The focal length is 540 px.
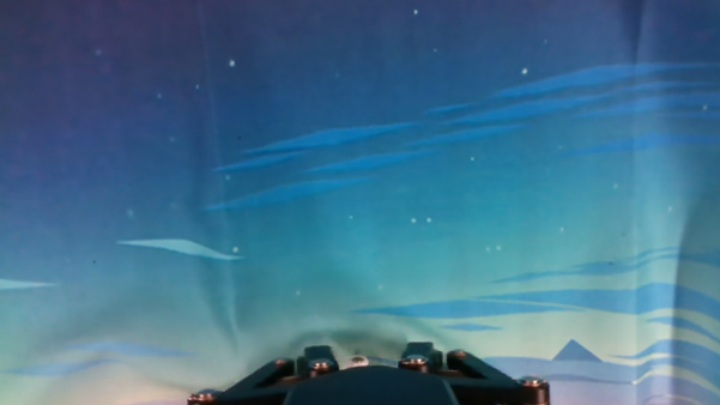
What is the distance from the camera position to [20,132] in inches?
10.46

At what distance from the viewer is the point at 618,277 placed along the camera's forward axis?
30.4cm

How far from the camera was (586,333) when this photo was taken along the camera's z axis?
309 millimetres

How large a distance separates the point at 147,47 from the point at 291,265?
0.128 metres

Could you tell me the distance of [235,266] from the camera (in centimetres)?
28.7

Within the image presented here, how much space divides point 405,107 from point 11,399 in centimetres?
26.0

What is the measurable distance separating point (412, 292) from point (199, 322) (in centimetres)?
11.6

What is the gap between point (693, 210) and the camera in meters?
0.298

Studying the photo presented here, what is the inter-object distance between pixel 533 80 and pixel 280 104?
0.426 ft

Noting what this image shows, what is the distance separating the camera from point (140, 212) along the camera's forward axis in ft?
0.911

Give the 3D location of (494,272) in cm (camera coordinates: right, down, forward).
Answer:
(7.5, 3.9, 29.8)

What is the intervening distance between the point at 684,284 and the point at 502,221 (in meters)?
0.116

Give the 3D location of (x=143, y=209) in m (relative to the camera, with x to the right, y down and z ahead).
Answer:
(-0.110, 0.003, 0.278)

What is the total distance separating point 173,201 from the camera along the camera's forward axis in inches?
10.93

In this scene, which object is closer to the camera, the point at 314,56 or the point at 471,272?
the point at 314,56

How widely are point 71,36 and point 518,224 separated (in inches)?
9.50

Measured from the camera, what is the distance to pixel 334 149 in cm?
27.8

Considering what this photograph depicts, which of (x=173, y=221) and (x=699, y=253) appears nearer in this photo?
(x=173, y=221)

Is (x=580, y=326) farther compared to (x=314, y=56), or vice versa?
(x=580, y=326)

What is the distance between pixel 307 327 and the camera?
296mm

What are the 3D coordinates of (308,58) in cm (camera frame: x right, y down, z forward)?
(-2.5, -7.1, 26.8)
